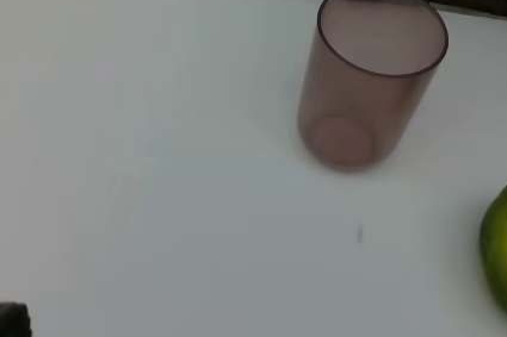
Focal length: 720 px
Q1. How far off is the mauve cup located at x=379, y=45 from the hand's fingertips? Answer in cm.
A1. The mauve cup located at x=379, y=45 is 30.2cm away.

